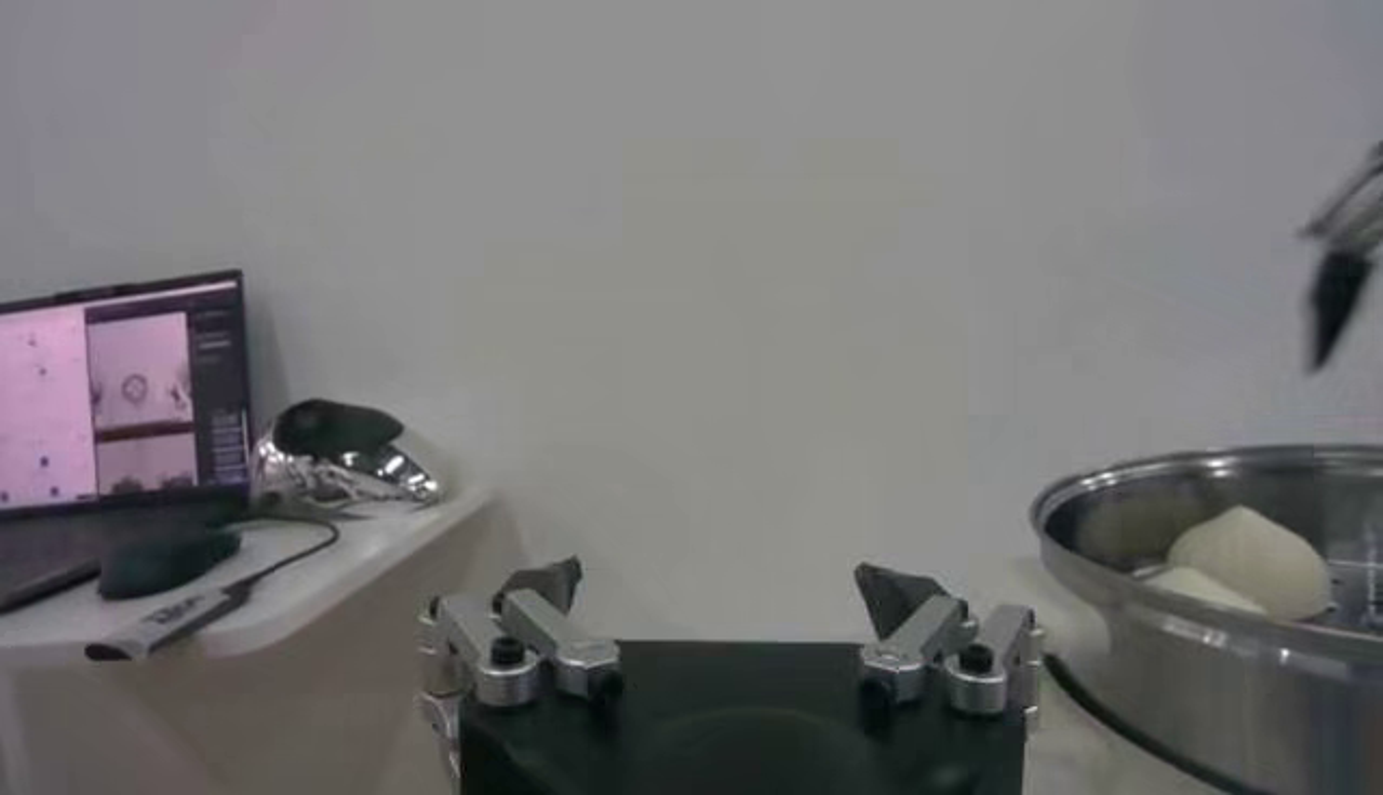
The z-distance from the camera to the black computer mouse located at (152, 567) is 0.508 metres.
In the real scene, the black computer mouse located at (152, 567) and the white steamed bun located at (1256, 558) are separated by 0.717 metres, point to point.
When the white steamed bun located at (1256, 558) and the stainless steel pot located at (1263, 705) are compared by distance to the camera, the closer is the stainless steel pot.
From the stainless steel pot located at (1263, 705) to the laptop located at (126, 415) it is 0.991 metres.
